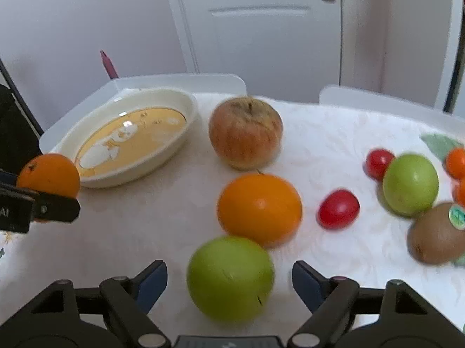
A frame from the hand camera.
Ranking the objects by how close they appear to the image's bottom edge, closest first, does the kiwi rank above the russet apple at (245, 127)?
yes
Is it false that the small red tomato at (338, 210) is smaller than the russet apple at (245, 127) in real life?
no
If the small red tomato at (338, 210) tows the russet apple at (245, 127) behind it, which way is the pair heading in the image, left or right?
right
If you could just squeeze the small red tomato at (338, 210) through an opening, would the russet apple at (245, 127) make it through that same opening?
no
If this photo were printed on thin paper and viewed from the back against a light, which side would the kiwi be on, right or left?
left
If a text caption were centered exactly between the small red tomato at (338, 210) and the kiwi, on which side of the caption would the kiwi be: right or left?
right
